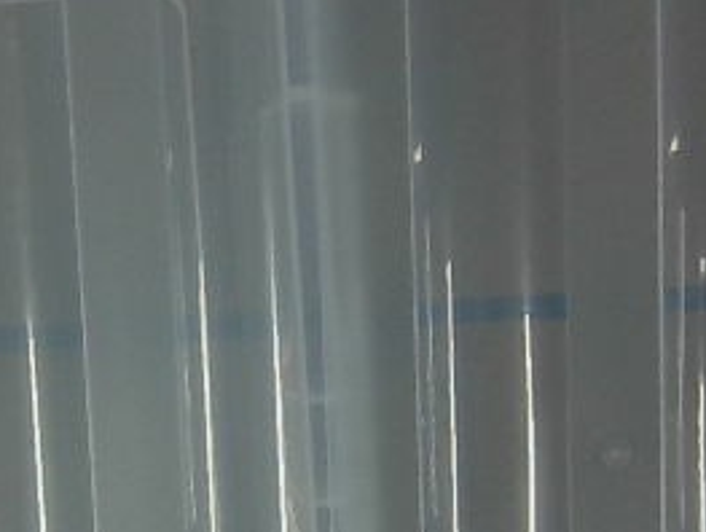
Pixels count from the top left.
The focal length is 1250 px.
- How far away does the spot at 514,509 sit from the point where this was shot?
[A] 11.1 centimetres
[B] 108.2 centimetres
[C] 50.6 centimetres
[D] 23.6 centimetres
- [C] 50.6 centimetres
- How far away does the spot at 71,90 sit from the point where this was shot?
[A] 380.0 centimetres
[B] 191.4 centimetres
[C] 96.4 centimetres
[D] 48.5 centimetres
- [D] 48.5 centimetres
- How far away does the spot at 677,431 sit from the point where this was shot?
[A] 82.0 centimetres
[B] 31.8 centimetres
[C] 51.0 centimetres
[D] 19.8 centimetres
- [C] 51.0 centimetres
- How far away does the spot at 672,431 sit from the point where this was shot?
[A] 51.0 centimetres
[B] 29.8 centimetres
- [A] 51.0 centimetres
